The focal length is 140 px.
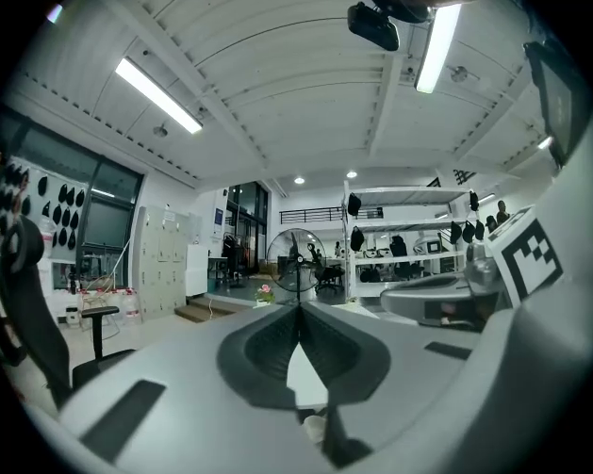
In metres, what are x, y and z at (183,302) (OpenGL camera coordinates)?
(-2.131, -1.257, -2.142)

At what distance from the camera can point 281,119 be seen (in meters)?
1.607

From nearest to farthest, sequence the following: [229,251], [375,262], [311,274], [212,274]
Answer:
[375,262] < [311,274] < [212,274] < [229,251]

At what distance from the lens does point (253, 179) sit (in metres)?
2.711

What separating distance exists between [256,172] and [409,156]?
2926 millimetres

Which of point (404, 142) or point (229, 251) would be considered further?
point (229, 251)

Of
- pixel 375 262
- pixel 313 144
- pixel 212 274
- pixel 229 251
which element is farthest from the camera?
pixel 229 251

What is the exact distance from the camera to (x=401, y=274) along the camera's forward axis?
2.453 m

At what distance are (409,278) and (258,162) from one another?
3650mm

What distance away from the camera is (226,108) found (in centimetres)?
131.4

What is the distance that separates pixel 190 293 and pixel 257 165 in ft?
9.176

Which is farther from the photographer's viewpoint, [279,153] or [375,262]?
[279,153]

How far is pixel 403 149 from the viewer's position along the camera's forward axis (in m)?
1.964

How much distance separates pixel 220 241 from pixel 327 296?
3224 millimetres

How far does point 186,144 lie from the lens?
1796 mm

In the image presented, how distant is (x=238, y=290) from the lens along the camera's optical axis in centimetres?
308.0

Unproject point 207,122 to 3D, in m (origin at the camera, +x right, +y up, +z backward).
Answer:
(-1.252, 1.602, -1.479)

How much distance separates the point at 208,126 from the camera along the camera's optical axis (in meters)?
1.547

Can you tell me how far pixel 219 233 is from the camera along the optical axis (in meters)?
3.806

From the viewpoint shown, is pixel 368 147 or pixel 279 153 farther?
pixel 279 153

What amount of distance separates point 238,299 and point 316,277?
164.9 centimetres

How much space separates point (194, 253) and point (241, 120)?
252.6 centimetres

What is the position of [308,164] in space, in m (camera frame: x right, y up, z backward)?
(0.222, 1.320, -2.407)
